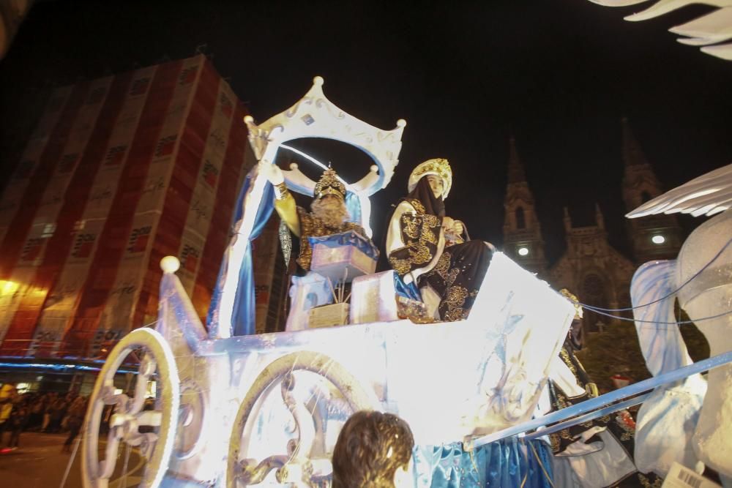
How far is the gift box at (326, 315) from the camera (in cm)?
291.2
